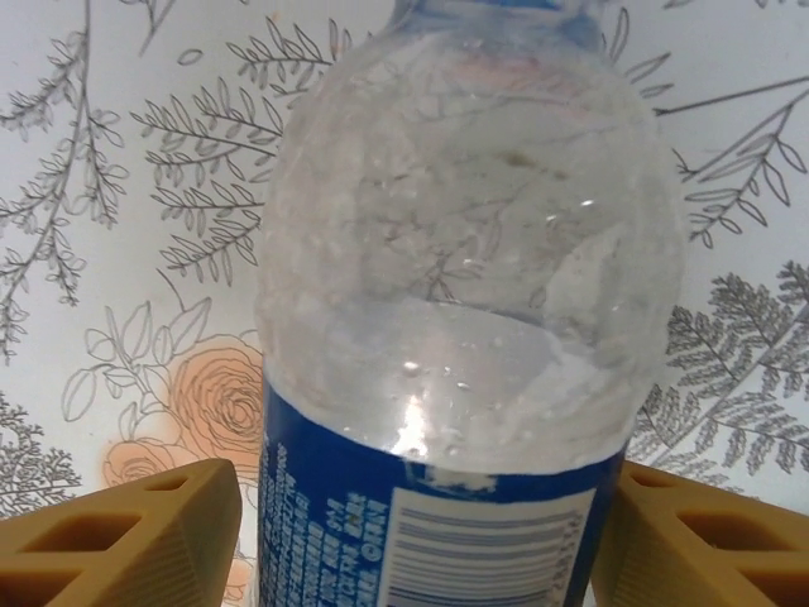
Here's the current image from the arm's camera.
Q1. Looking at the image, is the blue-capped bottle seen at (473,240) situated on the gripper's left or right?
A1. Right

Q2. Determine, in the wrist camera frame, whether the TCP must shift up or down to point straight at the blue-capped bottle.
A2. Up

